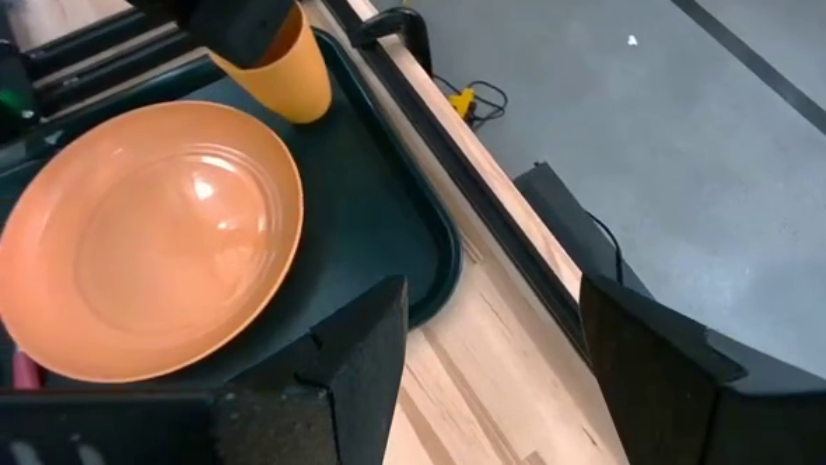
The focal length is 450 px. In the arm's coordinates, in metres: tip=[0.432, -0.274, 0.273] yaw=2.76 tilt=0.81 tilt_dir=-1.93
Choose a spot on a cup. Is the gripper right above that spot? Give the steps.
Cup: at (287, 65)
Going straight down, the gripper lands at: (477, 390)
Gap right in the picture ≈ -0.149 m
Gap up in the picture ≈ 0.232 m
Picture right, in the arm's axes = (cos(yaw), sin(yaw)) = (cos(2.76), sin(2.76)) = (-0.928, 0.372)
Picture up, in the arm's axes = (-sin(yaw), cos(yaw)) = (-0.372, -0.928)
Move = gap right · picture right + gap up · picture up = -0.149 · (-0.928, 0.372) + 0.232 · (-0.372, -0.928) = (0.052, -0.271) m
New position = tip + move = (0.432, -0.274) + (0.052, -0.271) = (0.484, -0.545) m
Distance to move = √(0.052² + (-0.271)²) = 0.276 m
Lined up (within 0.02 m)? 0.276 ≥ 0.02, so no
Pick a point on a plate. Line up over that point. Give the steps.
Plate: at (147, 234)
Going straight down, the gripper lands at: (477, 390)
Gap right in the picture ≈ -0.291 m
Gap up in the picture ≈ 0.126 m
Picture right, in the arm's axes = (cos(yaw), sin(yaw)) = (cos(2.76), sin(2.76)) = (-0.928, 0.372)
Picture up, in the arm's axes = (-sin(yaw), cos(yaw)) = (-0.372, -0.928)
Move = gap right · picture right + gap up · picture up = -0.291 · (-0.928, 0.372) + 0.126 · (-0.372, -0.928) = (0.223, -0.225) m
New position = tip + move = (0.432, -0.274) + (0.223, -0.225) = (0.655, -0.499) m
Distance to move = √(0.223² + (-0.225)²) = 0.317 m
Lined up to begin with (within 0.02 m)? 0.317 ≥ 0.02, so no
